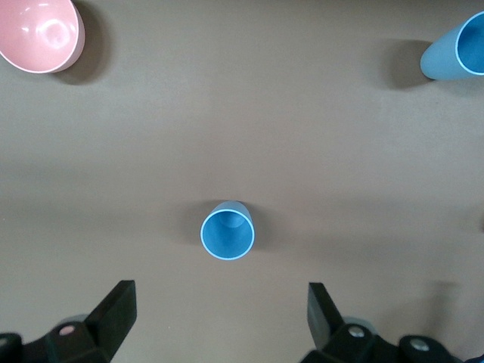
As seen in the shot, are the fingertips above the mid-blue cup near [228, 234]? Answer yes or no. No
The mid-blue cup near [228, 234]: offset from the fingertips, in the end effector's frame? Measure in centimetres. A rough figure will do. 1 centimetre left; 7 centimetres down; 34 centimetres forward
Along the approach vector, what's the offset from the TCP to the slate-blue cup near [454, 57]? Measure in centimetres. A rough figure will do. 24 centimetres
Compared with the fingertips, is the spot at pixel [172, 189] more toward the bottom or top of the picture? Top
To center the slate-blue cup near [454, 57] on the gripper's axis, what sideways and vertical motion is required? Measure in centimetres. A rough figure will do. 29 centimetres right; 20 centimetres up
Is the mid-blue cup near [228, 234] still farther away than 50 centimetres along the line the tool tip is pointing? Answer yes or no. No
